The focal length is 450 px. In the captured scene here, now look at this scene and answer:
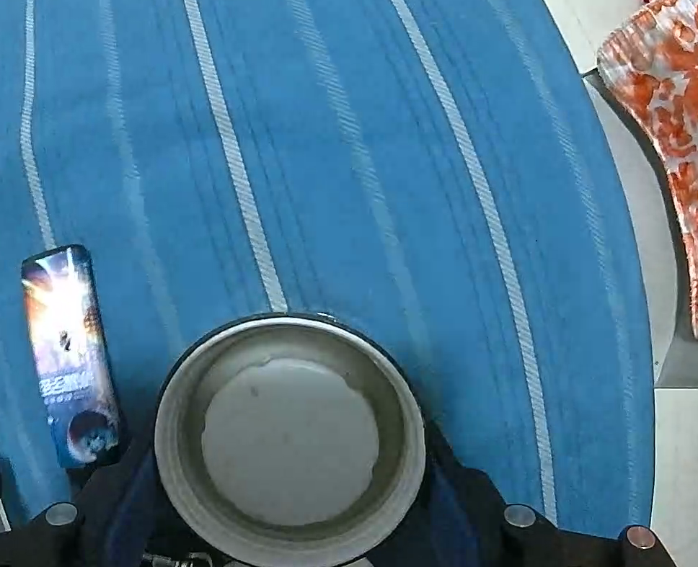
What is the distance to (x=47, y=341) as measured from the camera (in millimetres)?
118

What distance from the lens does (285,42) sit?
5.20 inches

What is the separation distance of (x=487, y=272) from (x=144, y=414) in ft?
0.375

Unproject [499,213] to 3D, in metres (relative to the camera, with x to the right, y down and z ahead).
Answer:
(0.047, -0.022, 0.133)

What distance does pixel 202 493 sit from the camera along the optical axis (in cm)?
9.2

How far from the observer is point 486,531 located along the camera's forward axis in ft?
0.231

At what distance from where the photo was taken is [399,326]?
12.9 centimetres

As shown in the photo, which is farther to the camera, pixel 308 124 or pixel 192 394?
pixel 308 124

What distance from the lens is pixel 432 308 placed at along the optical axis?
0.130m

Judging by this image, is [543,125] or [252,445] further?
[543,125]

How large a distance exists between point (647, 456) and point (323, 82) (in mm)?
177

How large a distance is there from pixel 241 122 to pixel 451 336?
9.1cm

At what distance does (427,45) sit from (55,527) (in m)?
0.167

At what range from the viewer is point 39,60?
0.416ft

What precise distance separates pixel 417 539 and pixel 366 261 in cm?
9.0

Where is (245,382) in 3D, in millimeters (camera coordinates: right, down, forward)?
(-24, 23, 100)

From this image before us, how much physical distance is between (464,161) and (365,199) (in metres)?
0.034

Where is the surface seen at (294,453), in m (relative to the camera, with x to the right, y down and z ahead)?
(-0.012, 0.039, 0.098)

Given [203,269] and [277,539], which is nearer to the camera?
[277,539]

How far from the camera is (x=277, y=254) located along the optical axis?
128 millimetres

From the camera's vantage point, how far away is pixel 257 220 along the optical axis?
0.421 ft
